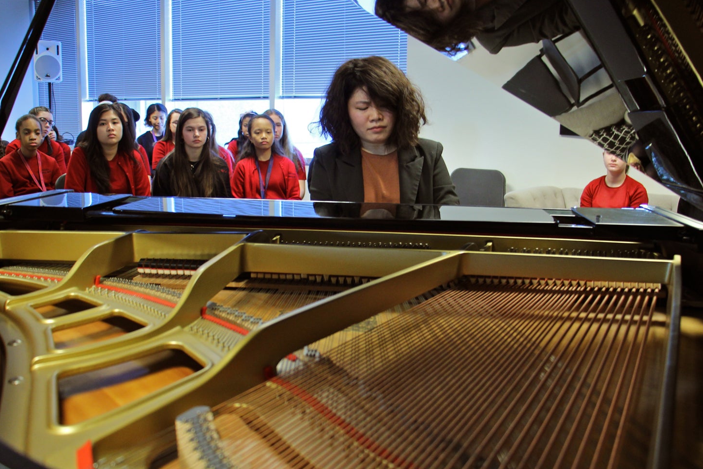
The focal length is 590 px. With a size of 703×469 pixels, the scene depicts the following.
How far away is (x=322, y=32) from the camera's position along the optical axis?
825 cm

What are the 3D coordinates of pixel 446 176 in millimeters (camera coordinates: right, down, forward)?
(487, -296, 3035)

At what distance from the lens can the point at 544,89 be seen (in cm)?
167

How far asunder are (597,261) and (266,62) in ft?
25.7

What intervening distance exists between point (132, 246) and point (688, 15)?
5.20 feet

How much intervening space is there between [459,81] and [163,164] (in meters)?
3.49

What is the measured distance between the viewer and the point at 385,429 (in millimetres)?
930

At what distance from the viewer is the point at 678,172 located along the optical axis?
1.42 meters

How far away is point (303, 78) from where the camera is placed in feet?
27.7

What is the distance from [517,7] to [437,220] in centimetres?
67

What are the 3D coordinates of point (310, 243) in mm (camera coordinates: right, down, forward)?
(-127, 28, 1824)

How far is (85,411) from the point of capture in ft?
3.34

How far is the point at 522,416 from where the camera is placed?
3.11 feet

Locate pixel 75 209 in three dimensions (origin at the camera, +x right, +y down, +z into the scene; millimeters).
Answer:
(-943, -84, 2041)

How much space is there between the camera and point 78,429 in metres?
0.80

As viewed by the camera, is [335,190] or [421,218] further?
[335,190]

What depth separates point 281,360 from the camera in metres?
1.14

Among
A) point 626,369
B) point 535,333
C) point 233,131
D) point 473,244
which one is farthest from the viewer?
point 233,131

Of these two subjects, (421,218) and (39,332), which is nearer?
(39,332)

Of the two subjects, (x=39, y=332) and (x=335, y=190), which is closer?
(x=39, y=332)

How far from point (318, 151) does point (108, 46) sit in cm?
869

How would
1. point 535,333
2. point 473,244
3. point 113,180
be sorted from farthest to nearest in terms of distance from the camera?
point 113,180 > point 473,244 > point 535,333

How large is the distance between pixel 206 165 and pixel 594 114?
10.7ft
